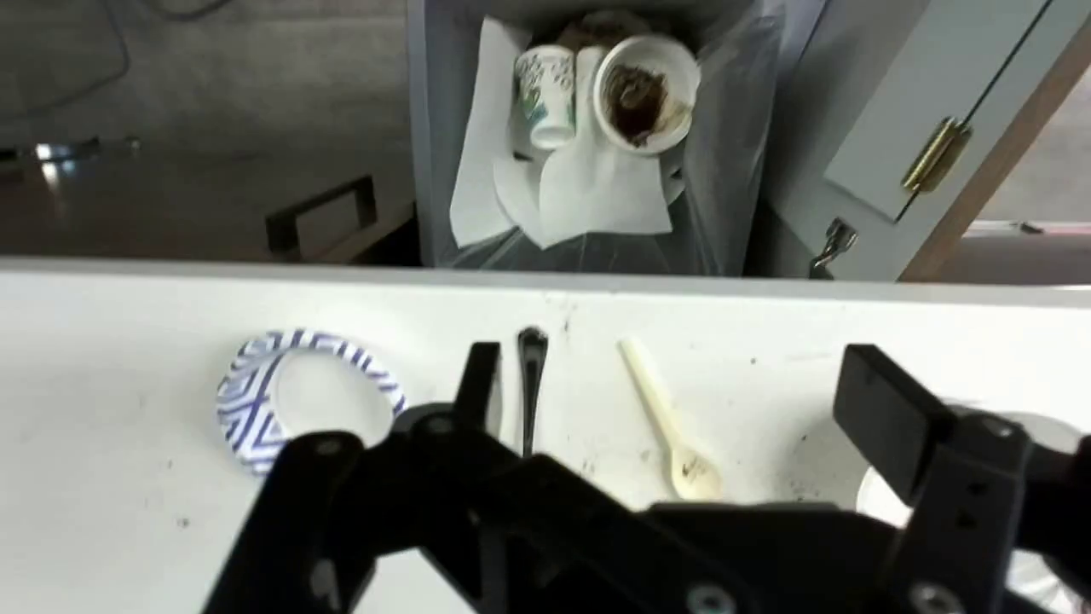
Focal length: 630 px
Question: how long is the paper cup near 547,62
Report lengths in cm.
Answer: 13.7 cm

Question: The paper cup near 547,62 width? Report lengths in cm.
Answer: 7.3 cm

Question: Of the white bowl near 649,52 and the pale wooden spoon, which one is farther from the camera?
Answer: the white bowl

